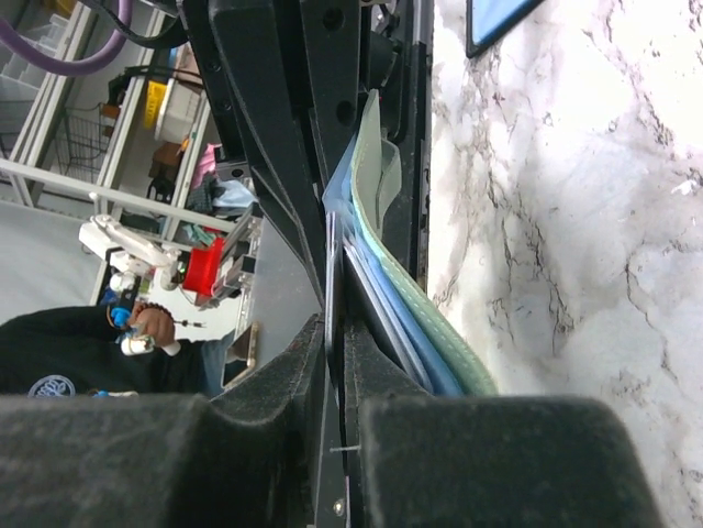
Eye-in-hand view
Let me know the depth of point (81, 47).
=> 2.079 meters
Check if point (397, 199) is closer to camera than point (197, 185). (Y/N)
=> Y
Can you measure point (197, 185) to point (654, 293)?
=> 2.205 meters
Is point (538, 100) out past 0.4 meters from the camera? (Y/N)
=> N
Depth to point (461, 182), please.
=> 0.315 meters
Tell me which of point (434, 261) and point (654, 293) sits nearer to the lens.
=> point (654, 293)
